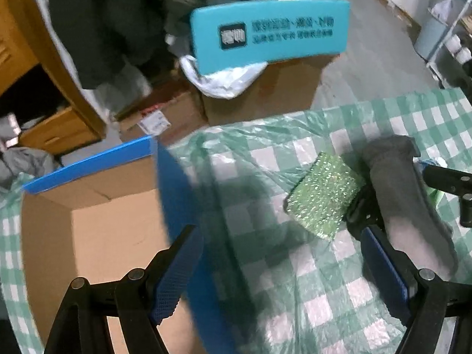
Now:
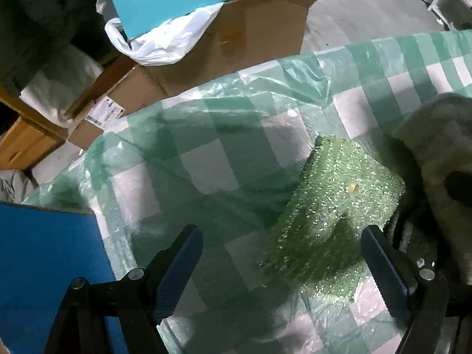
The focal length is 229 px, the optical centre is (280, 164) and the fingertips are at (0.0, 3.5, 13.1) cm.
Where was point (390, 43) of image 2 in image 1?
[366, 104]
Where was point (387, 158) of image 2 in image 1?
[356, 167]
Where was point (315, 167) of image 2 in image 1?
[317, 166]
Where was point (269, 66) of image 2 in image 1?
[299, 114]
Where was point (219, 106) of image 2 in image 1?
[273, 130]
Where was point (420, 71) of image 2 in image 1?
[385, 121]
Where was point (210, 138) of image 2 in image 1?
[267, 145]
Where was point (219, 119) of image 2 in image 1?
[272, 137]
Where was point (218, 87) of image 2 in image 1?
[273, 120]
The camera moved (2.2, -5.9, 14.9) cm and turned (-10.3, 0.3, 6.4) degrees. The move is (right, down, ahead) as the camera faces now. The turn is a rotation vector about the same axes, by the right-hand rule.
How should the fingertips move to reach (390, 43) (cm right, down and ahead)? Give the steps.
In image 1: (366, 104)
Lens distortion: too large to triangulate
Depth by eye ≈ 17.2 cm
Right of the camera ≈ 10.1 cm
Down from the camera ≈ -11.2 cm
From the fingertips = (right, down, depth) - fingertips = (10.1, -11.2, 17.2) - (0.0, 3.5, 13.1) = (10.1, -14.7, 4.1) cm
Between the fingers? no
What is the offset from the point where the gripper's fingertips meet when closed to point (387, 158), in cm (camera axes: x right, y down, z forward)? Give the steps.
In image 1: (356, 167)
Lens distortion: small
With the camera's turn undone = (356, 167) rotated by (10.3, -0.3, -6.4) degrees = (354, 117)
Parallax in y = 117 - 158 = -41 px
Pixels from centre = 117 - 164 = -47 px
Depth = (focal length × move down - pixels from centre × move ahead) / parallax = (229 × (-5.9) - (-47) × 14.9) / (-41) = (-1351.1 - (-700.3)) / (-41) = -650.8 / (-41) = 15.9 cm
Right of the camera ≈ 8.0 cm
Down from the camera ≈ -0.5 cm
From the fingertips = (right, down, depth) - fingertips = (8.0, -0.5, 15.9) - (0.0, 3.5, 13.1) = (8.0, -4.0, 2.8) cm
Between the fingers? no
